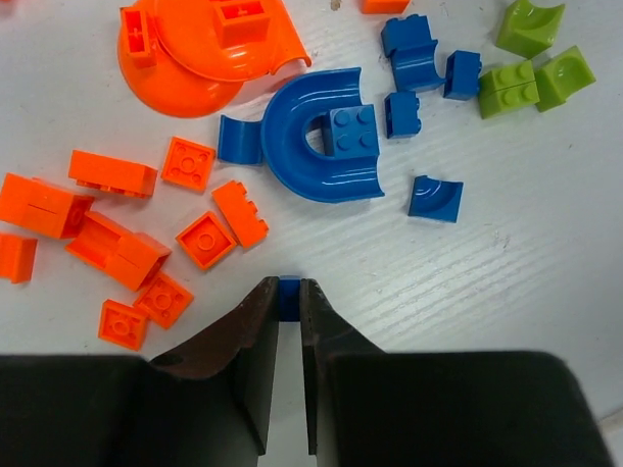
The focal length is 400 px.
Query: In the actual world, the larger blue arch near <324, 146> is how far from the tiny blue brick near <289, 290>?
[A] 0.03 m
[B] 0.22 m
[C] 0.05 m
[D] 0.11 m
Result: C
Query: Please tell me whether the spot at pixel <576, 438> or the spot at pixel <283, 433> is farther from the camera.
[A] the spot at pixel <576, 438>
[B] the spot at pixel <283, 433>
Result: B
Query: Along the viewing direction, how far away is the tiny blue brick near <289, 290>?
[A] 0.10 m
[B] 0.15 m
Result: B
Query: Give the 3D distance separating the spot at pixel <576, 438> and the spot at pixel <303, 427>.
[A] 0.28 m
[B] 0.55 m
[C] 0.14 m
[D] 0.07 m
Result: C
